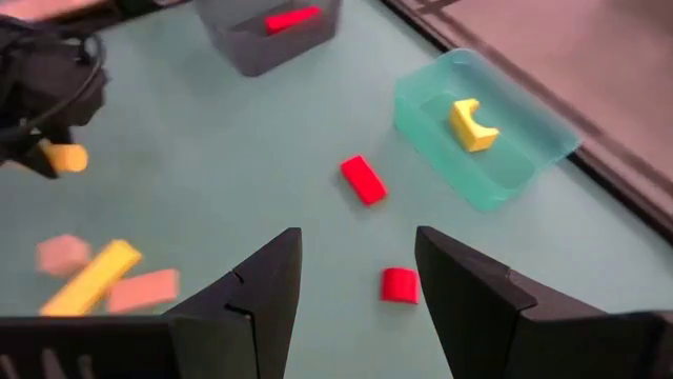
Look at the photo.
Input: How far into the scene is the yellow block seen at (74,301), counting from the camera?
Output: 323 mm.
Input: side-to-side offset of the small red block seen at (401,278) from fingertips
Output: Right by 55 mm.
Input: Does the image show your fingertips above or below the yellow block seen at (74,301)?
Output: Above.
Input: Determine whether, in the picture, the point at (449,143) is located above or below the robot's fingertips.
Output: Above.
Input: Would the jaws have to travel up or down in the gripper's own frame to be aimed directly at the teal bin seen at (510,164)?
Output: Down.
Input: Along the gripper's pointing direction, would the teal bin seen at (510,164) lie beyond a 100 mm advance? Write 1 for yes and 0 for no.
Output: 1
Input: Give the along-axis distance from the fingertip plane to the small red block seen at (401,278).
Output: 191 mm.
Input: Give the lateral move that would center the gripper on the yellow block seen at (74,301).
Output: Left by 261 mm.
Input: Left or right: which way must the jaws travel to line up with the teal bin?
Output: Right.
